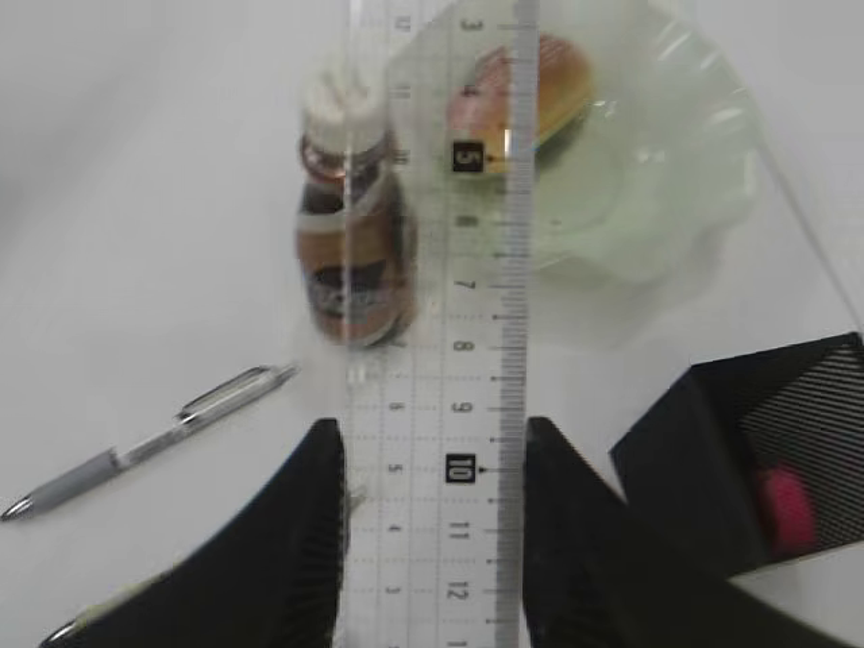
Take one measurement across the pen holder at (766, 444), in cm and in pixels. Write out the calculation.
Real span ≈ 7.2 cm
Edge pixels: (729, 359), (770, 562)
Span in pixels = √((770 - 729)² + (562 - 359)²) = 207 px
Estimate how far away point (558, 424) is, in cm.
35.0
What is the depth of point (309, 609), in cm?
7.9
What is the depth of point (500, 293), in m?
0.108
